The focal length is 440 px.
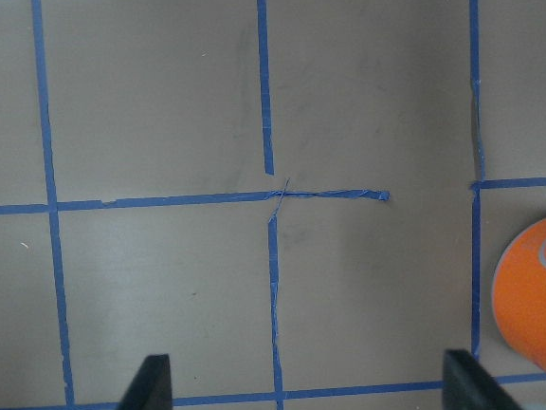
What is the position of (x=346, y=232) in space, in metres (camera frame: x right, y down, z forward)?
(0.084, 0.031, 0.506)

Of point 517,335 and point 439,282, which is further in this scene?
point 439,282

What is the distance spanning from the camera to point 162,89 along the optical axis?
0.482 metres

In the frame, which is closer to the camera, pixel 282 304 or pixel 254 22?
pixel 254 22

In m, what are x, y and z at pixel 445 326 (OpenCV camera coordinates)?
(0.204, 0.143, 0.521)

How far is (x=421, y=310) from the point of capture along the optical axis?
1.699 ft

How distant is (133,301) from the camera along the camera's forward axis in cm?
50.3

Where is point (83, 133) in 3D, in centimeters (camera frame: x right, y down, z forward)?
(-20.8, -7.9, 48.3)

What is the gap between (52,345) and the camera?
1.652 feet

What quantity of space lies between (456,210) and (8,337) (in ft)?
1.754

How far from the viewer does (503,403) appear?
11.2 centimetres

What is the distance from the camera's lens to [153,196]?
0.493 m

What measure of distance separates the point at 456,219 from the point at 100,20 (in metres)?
0.454

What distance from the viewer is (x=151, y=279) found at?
50.1 centimetres

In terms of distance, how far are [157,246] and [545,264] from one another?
406 millimetres

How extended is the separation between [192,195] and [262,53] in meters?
0.175

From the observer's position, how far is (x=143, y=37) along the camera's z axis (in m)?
0.476

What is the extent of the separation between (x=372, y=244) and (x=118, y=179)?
29.7 centimetres

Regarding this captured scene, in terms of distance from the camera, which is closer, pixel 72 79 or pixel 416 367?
pixel 72 79

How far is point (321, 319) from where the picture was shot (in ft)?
1.686

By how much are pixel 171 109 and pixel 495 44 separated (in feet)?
1.212
